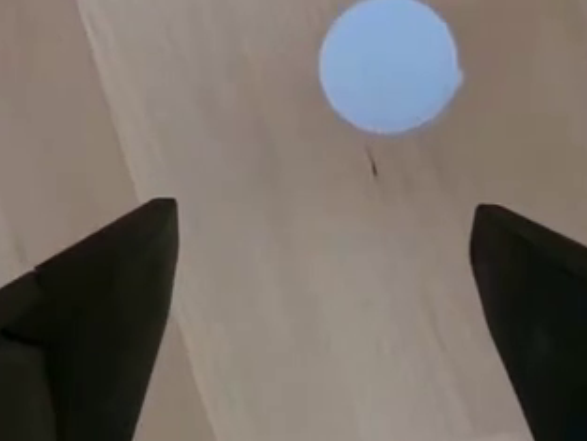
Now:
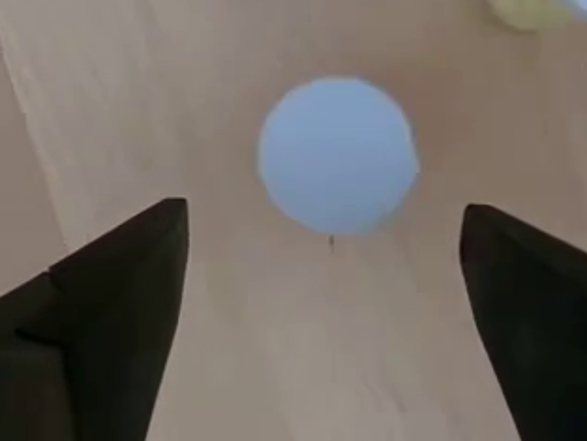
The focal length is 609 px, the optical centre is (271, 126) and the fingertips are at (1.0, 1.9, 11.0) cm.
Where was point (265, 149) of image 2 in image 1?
[323, 62]
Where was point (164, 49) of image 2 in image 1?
out of view
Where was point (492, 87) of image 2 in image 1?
[530, 26]
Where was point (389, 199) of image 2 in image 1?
[435, 103]
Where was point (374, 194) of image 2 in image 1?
[420, 99]
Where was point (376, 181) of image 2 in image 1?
[421, 85]
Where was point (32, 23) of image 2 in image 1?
out of view
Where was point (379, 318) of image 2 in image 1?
[418, 242]
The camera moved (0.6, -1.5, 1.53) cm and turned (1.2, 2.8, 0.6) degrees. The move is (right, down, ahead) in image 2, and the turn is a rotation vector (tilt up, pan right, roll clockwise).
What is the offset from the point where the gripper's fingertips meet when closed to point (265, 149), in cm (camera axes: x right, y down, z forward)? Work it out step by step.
In image 1: (323, 62)
Lens distortion: small
Without the rotation = (323, 62) rotated by (-1.2, -2.8, -0.6) degrees = (292, 75)
Shift in y = 75 − 149 = -74 px
Pixels from centre = 75 − 126 = -51 px
Depth = (focal length × move down − pixels from centre × move ahead) / shift = (609 × (-1.5) − (-51) × 1.53) / (-74) = (-913.5 − (-78.03)) / (-74) = -835.47 / (-74) = 11.3 cm
Right of the camera = (x − centre x) × depth / focal length = (265 − 271) × 11.3 / 609 = -0.1 cm
Down from the camera = (y − centre y) × depth / focal length = (149 − 126) × 11.3 / 609 = 0.4 cm
Offset = (right, down, depth) − fingertips = (-0.1, 0.4, 11.3) − (1.0, 1.9, 11.0) = (-1.1, -1.5, 0.3) cm
If I closed now, would that point be between the fingertips? maybe
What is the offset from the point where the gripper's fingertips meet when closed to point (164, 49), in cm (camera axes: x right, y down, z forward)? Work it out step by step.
In image 1: out of view, so can't triangulate
Depth by eye ≈ 16.9 cm
Right of the camera = (x − centre x) × depth / focal length = (164 − 271) × 16.9 / 609 = -3.0 cm
Down from the camera = (y − centre y) × depth / focal length = (49 − 126) × 16.9 / 609 = -2.1 cm
Offset = (right, down, depth) − fingertips = (-3.0, -2.1, 16.9) − (1.0, 1.9, 11.0) = (-4.0, -4.0, 5.9) cm
If I closed now, would that point be between the fingertips? no
